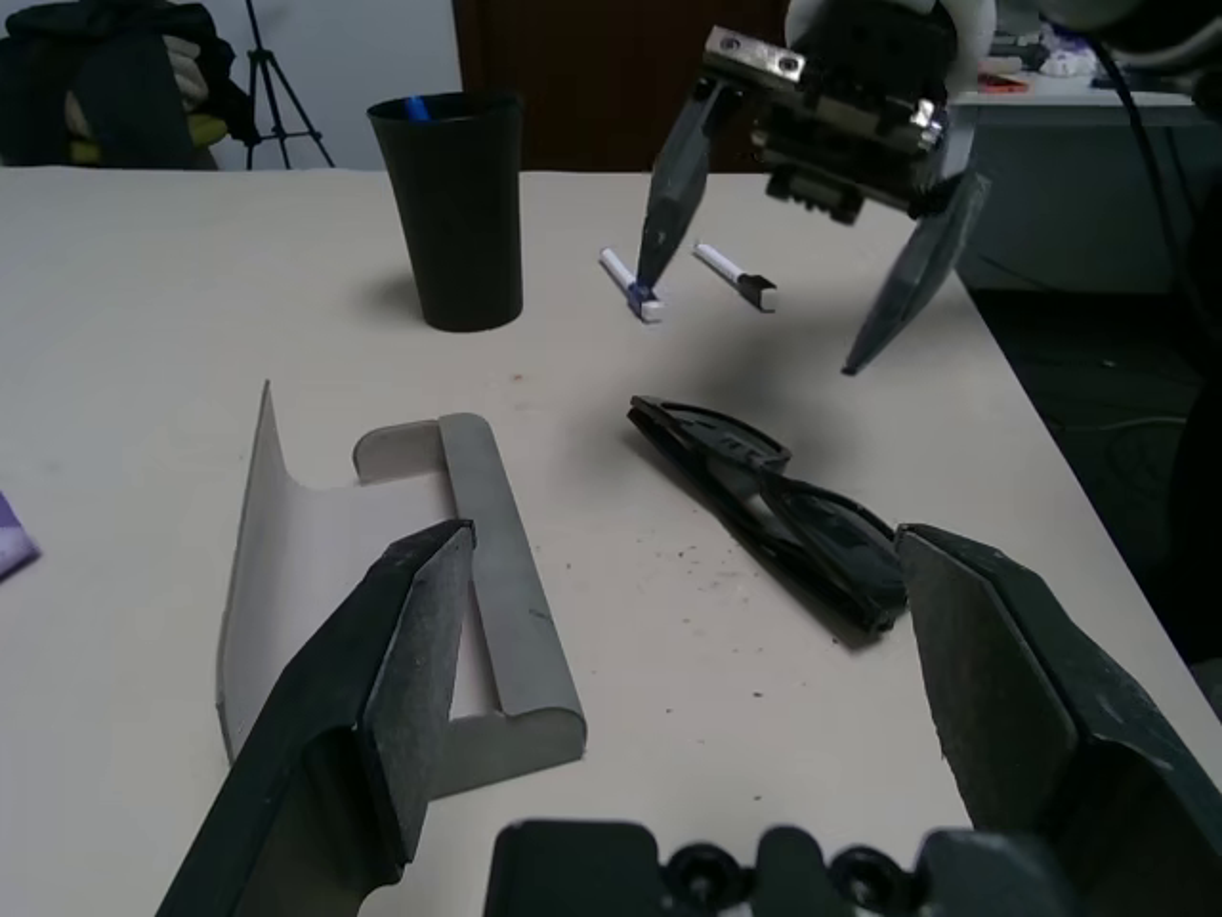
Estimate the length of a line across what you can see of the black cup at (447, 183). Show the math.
Physical size ≈ 13.2 cm
Opposite edges: (444, 94), (453, 331)
Size in pixels = √((453 − 444)² + (331 − 94)²) = 237 px
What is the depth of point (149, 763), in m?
0.204
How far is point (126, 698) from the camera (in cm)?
22.2
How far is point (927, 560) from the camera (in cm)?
10.7
